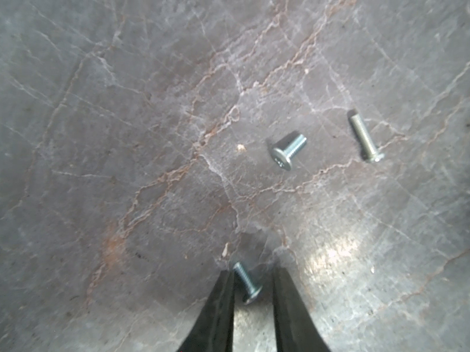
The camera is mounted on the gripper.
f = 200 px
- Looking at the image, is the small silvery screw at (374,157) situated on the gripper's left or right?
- Right
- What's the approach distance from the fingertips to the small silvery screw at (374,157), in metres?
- 0.019 metres
